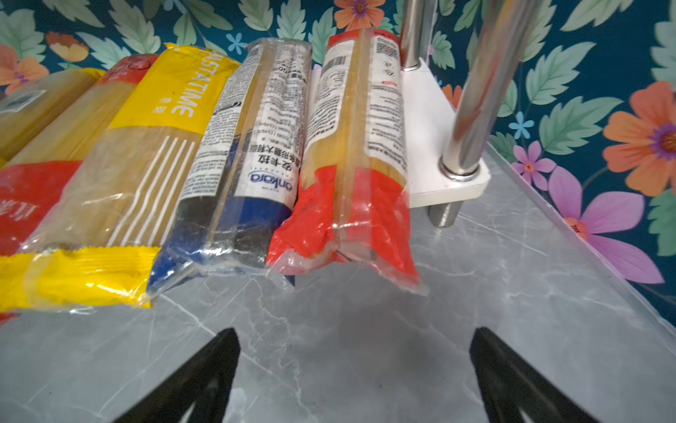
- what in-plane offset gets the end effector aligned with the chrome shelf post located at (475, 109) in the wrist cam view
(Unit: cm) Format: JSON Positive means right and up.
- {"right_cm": 7.4, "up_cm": 7.3}
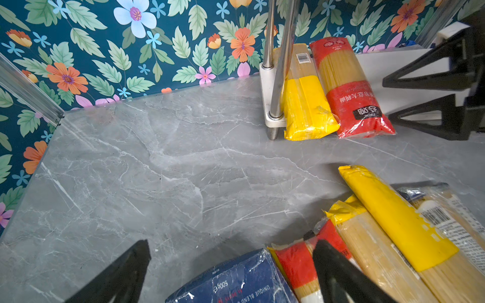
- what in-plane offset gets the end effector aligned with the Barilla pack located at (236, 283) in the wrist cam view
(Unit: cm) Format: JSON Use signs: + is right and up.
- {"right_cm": 0.2, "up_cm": -13.3}
